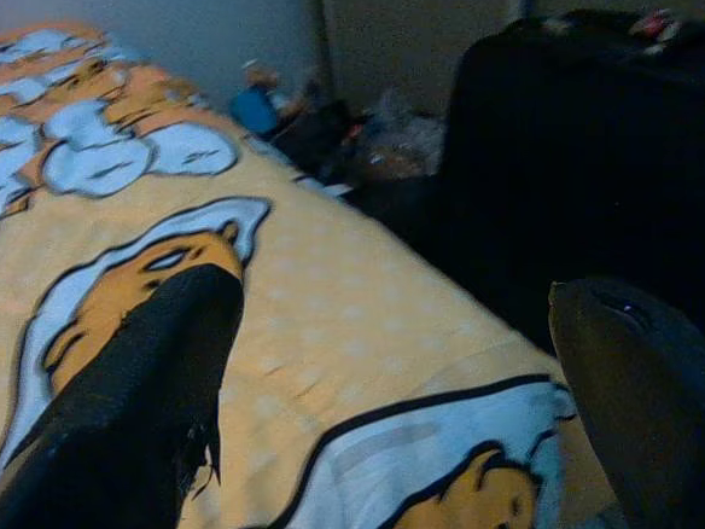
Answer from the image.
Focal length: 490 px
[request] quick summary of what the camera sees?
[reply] Two dark gripper fingers over a yellow cartoon-print cover, with a big black case-like object on the right and blurry clutter behind.
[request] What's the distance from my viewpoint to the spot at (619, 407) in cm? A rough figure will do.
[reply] 8cm
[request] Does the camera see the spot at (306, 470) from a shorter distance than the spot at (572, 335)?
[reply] nope
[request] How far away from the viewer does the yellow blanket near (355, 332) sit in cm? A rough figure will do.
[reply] 28cm
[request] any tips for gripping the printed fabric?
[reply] pinch a fold, pull gently
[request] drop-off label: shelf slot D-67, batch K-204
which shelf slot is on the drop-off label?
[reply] The label says slot D-67.
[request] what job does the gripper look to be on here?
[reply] unclear, maybe handling the bedding
